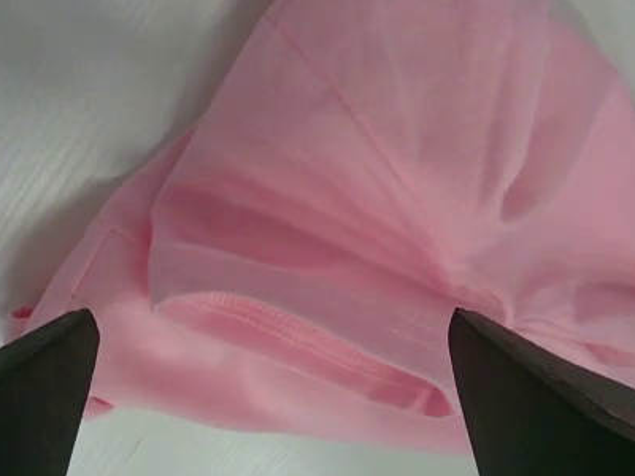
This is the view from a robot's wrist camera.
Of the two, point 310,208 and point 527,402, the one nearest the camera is point 527,402.
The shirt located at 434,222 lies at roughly 8.8 inches from the camera.
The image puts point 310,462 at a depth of 12.9 inches.
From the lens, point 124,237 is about 7.9 inches away.
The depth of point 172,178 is 8.0 inches.
